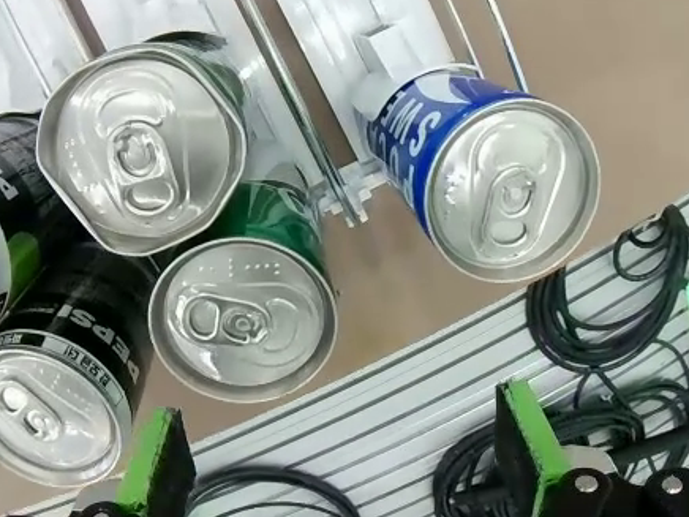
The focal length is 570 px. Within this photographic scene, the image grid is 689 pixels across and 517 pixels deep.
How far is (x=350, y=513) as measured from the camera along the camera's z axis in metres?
0.565

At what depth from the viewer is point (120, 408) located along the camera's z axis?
156 mm

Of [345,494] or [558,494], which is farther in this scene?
[345,494]

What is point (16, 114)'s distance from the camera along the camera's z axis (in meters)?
0.185

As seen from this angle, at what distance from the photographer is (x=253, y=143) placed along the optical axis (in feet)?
0.842

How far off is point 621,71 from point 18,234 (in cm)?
29.7

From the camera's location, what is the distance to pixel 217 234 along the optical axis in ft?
0.476

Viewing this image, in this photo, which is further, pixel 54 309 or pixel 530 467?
pixel 54 309

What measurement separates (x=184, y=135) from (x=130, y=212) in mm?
24

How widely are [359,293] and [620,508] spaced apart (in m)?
0.226

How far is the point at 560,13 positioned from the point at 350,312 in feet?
0.647

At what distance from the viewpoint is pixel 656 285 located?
511 millimetres

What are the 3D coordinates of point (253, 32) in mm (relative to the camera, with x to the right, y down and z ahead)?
(-42, -103, 246)

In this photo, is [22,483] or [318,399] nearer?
[22,483]

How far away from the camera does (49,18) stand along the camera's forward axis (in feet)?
0.747

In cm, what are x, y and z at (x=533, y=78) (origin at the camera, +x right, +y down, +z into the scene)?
(9.8, -9.3, 27.7)

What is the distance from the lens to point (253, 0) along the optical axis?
0.785 ft

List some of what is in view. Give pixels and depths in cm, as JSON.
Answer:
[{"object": "black Pepsi can", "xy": [49, 405], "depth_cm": 14.9}, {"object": "blue can", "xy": [506, 184], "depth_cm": 14.5}, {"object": "green can", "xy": [240, 318], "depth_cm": 15.0}]
